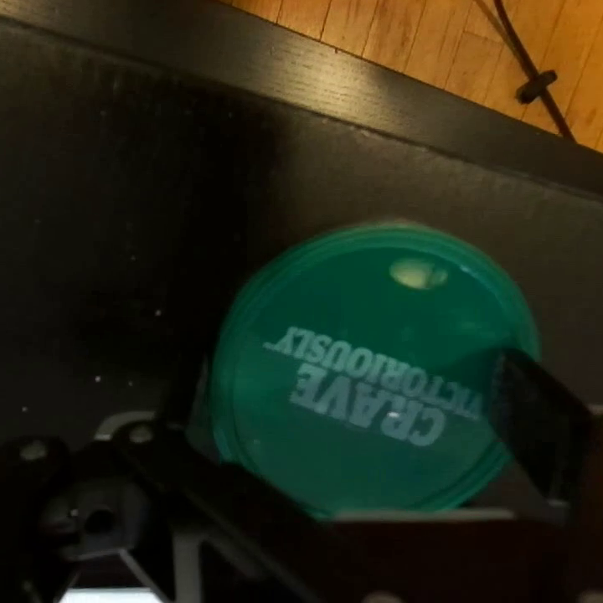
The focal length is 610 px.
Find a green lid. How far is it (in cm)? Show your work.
Location: (373, 321)
Endpoints: (223, 326), (485, 404)
Size in the image = sqrt((485 - 223)^2 + (404 - 326)^2) = 273 px
Actual size: about 7.1 cm
Distance from the camera = focal length * actual size / size in the image = 610 * 7.1 / 273 = 15.9 cm
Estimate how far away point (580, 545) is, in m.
0.078
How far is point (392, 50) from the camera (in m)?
0.847
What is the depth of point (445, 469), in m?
0.163
